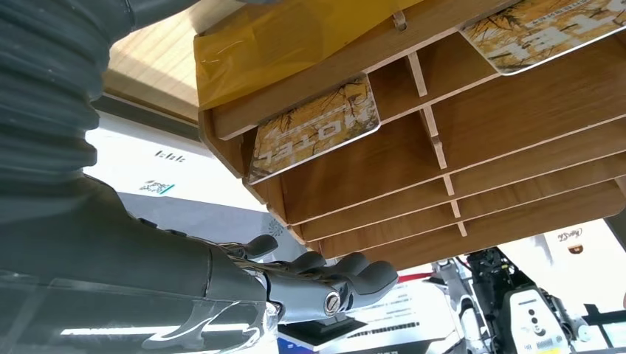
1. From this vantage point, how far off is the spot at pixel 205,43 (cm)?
about 17.2 cm
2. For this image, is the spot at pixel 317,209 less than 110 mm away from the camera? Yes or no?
no
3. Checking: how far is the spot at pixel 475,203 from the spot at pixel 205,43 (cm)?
about 18.9 cm
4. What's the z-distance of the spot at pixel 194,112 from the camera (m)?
about 0.244 m
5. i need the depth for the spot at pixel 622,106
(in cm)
about 14.8 cm
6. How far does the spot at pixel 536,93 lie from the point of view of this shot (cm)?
about 16.7 cm
